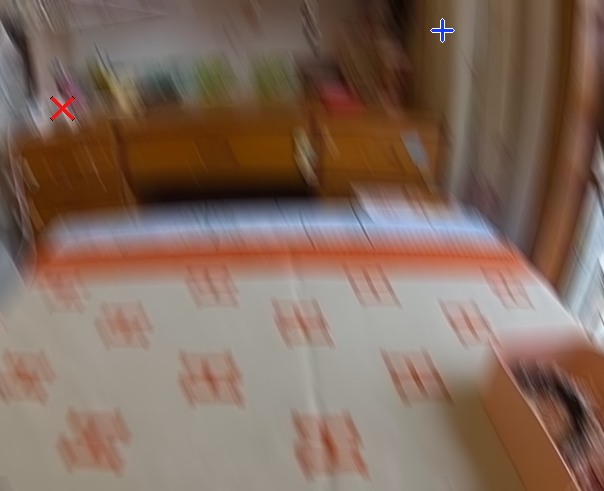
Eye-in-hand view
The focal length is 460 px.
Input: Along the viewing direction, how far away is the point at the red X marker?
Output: The point at the red X marker appears at a camera distance of 45.7 inches.
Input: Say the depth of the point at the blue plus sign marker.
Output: In camera coordinates, the point at the blue plus sign marker has a depth of 43.2 inches.
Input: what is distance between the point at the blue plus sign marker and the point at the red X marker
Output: In the real scene, the point at the blue plus sign marker and the point at the red X marker are separated by 41.1 inches, point to point.
